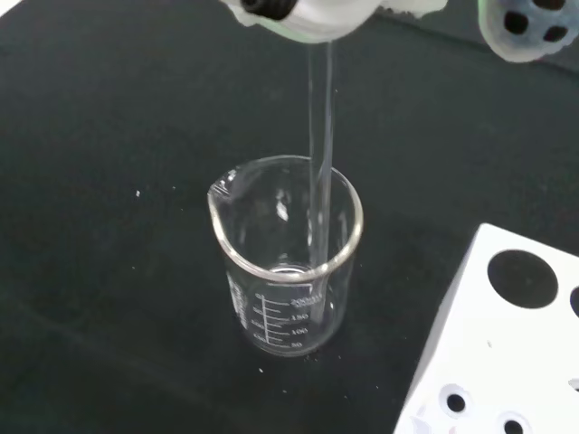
> From where this photo was taken, how far away is the spot at (191, 412)?
0.294 metres
> What's the distance from my viewpoint to the spot at (438, 232)?
0.359 metres
> Find the real distance, not the image one, between the spot at (191, 412) and the spot at (67, 138).
0.226 metres
> From the camera, how far is the spot at (557, 352)?
0.223 metres
> What's the straight distance from the spot at (557, 352) over to the spot at (410, 298)?
0.114 metres
> How far does the spot at (294, 72) lie from the point of view of this shot?
0.447 metres
